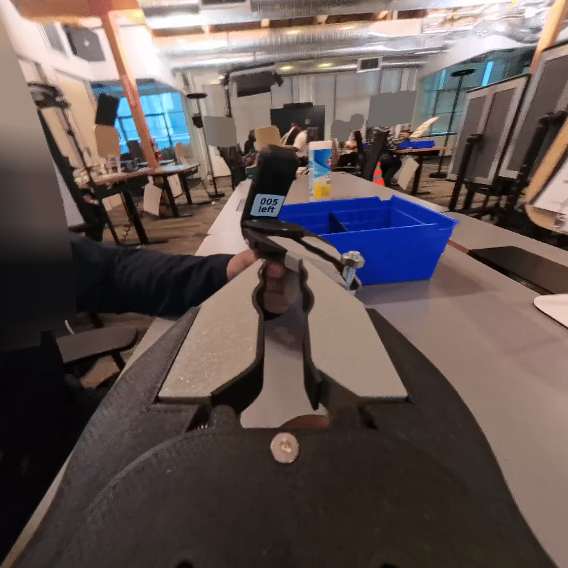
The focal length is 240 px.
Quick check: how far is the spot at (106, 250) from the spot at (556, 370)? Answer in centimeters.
57.9

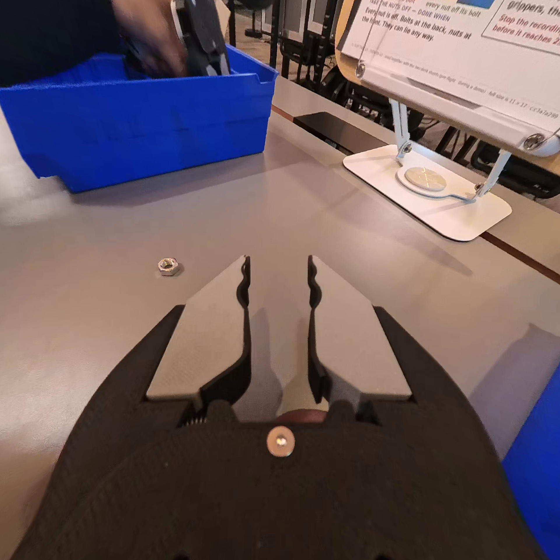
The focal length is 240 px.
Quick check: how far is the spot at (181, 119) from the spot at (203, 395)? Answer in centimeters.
31.8

